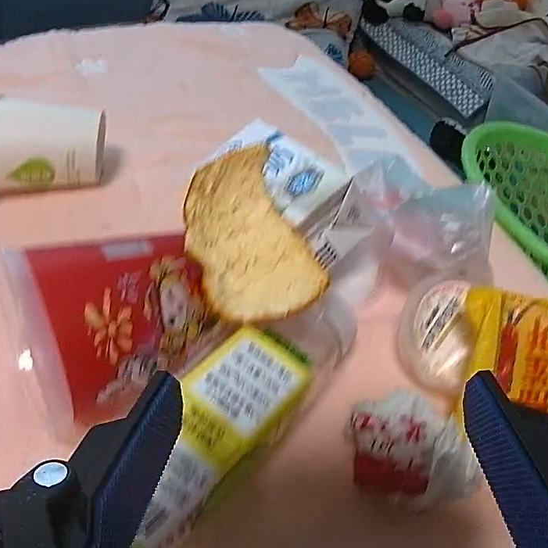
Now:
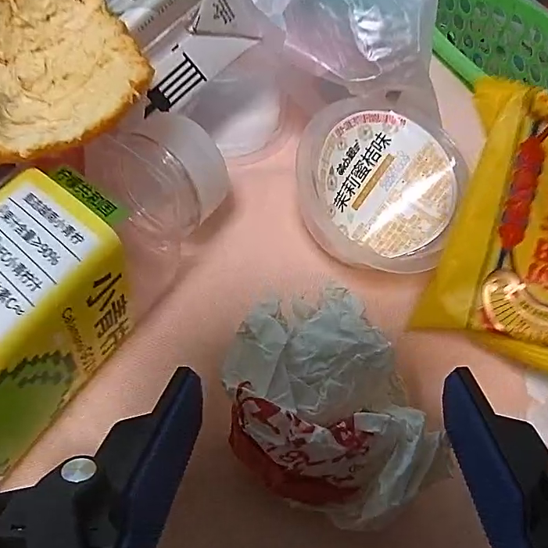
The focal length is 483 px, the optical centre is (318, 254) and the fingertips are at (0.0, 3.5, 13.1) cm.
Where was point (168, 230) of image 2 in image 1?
[323, 364]
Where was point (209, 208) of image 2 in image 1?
[345, 349]
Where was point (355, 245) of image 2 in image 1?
[434, 374]
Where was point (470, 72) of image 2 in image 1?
[516, 228]
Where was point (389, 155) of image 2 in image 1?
[458, 313]
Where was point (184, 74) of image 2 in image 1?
[325, 254]
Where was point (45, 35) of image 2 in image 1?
[234, 224]
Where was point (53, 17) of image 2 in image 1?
[238, 210]
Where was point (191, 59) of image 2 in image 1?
[329, 242]
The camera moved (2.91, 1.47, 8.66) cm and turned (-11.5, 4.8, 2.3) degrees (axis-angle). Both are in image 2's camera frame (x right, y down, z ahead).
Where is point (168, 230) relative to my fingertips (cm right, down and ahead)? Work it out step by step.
Match in image 1: (323, 364)
Lens distortion: small
Without the rotation = (323, 364) rotated by (11.5, -4.8, -2.3) degrees = (285, 266)
Shift in x = 285 − 168 = 117 px
Pixels from centre = 285 − 318 = -33 px
Depth = (focal length × move right − pixels from centre × move ahead) / shift = (483 × 2.91 − (-33) × 8.66) / 117 = (1405.53 − (-285.78)) / 117 = 1691.31 / 117 = 14.5 cm
Right of the camera ≈ -4.7 cm
Down from the camera ≈ -0.8 cm
From the fingertips = (right, down, depth) − fingertips = (-4.7, -0.8, 14.5) − (0.0, 3.5, 13.1) = (-4.7, -4.3, 1.4) cm
Would the fingertips close on that exact spot? no
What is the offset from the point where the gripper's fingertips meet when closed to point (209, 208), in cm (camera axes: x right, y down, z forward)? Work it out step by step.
Match in image 1: (345, 349)
Lens distortion: small
Without the rotation = (345, 349) rotated by (11.5, -4.8, -2.3) degrees = (306, 250)
Shift in x = 306 − 209 = 97 px
Pixels from centre = 306 − 318 = -12 px
Depth = (focal length × move right − pixels from centre × move ahead) / shift = (483 × 2.91 − (-12) × 8.66) / 97 = (1405.53 − (-103.92)) / 97 = 1509.45 / 97 = 15.6 cm
Right of the camera = (x − centre x) × depth / focal length = (209 − 318) × 15.6 / 483 = -3.5 cm
Down from the camera = (y − centre y) × depth / focal length = (208 − 254) × 15.6 / 483 = -1.5 cm
From the fingertips = (right, down, depth) − fingertips = (-3.5, -1.5, 15.6) − (0.0, 3.5, 13.1) = (-3.5, -5.0, 2.5) cm
Would the fingertips close on that exact spot? no
